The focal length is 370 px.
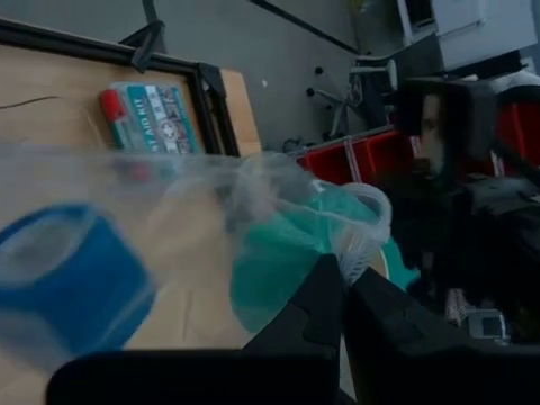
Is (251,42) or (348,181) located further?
(251,42)

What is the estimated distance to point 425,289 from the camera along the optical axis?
8.31 inches

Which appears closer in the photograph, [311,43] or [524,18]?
[311,43]

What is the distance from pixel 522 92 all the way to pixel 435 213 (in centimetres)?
7.1

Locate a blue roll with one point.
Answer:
(54,280)

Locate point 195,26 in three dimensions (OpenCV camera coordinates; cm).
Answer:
(-39.6, -94.4, 199.9)

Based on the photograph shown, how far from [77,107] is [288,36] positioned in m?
2.79

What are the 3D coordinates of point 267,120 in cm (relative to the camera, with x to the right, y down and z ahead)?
(-1.3, -54.1, 244.0)

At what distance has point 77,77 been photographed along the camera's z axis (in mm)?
498

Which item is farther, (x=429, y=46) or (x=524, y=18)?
(x=524, y=18)

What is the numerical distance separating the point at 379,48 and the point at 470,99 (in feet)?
17.35

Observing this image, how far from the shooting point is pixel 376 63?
9.706ft

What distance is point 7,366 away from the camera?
37.9 centimetres

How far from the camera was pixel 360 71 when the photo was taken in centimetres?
296.9

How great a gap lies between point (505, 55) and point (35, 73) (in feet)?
16.61

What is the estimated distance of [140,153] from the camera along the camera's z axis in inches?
19.98

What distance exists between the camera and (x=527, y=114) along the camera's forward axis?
5.332ft

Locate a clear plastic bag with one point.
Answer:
(169,214)

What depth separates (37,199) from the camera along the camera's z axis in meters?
0.43
